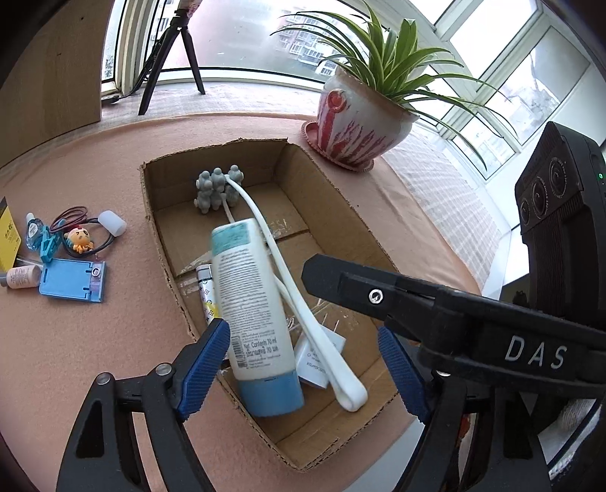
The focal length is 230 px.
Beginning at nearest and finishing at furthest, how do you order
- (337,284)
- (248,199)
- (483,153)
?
(337,284) < (248,199) < (483,153)

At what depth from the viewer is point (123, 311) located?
150 mm

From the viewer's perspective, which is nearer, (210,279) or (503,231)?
(210,279)

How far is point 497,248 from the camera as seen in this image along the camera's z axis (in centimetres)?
61.8

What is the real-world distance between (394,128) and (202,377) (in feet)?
1.19

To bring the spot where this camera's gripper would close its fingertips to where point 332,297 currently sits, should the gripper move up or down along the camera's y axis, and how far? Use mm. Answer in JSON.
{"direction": "up", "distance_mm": 18}

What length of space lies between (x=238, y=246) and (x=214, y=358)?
0.308 feet

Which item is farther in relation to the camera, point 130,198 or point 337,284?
point 130,198

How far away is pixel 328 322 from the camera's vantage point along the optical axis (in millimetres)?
218

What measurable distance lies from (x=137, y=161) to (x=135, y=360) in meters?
0.23

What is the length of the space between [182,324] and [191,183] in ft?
0.45

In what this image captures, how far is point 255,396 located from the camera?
0.13 metres

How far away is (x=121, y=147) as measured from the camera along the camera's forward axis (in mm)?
218

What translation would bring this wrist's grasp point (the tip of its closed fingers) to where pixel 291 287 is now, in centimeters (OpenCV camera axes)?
(-1.0, -1.3, 4.4)

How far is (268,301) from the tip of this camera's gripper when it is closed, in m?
0.04

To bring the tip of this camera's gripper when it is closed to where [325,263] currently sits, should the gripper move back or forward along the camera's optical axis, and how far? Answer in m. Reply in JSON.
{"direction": "back", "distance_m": 0.031}

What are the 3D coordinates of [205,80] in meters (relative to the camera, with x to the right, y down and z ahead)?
(-0.225, -0.404, 0.382)

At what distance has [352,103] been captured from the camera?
0.27 m

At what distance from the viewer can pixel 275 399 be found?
135 mm

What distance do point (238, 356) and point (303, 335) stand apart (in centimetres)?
5.8

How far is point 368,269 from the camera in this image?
0.09 metres

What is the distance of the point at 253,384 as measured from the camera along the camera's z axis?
0.14 m

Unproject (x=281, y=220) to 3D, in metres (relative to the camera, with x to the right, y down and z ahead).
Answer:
(-0.025, -0.041, 0.255)

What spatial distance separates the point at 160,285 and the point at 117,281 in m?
0.04

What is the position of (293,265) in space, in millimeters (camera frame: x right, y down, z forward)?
(-11, 7, 238)

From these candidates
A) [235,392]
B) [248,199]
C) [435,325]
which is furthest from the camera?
[248,199]

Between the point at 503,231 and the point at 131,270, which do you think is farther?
the point at 503,231
